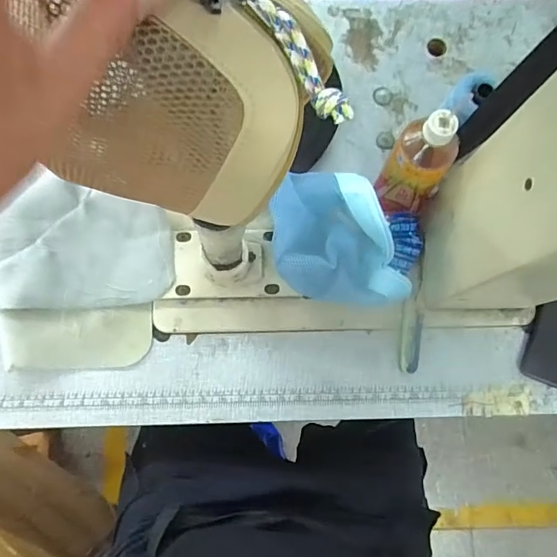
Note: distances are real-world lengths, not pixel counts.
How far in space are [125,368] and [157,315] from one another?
0.262 ft

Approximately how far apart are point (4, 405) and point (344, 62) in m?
0.656

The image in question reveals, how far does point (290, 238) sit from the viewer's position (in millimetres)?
555

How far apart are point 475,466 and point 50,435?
1186mm

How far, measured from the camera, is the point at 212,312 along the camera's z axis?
2.001ft

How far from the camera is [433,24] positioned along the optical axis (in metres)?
0.711

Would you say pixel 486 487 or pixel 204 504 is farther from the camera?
pixel 486 487

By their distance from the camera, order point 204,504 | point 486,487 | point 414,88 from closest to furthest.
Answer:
point 204,504 → point 414,88 → point 486,487

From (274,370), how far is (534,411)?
0.349 m

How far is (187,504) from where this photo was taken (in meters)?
0.538

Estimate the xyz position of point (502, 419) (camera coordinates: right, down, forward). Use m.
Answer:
(0.655, 0.416, 1.371)

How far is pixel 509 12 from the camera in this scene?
0.723 metres

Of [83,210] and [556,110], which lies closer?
[556,110]

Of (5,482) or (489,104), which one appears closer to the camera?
(489,104)

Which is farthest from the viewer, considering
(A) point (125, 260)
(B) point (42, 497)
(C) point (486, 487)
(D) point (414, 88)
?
(C) point (486, 487)

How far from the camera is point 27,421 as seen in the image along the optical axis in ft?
1.907

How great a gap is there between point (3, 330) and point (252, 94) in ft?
1.699

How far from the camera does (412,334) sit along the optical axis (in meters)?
0.626

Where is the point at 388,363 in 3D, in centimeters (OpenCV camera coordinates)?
(14.7, 11.4, 62.3)

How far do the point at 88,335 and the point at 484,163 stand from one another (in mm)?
501

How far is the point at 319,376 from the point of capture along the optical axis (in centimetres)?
61.5

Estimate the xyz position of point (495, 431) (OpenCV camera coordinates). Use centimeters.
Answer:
(64.4, 45.5, 138.8)

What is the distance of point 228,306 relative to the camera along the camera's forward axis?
61.6 centimetres
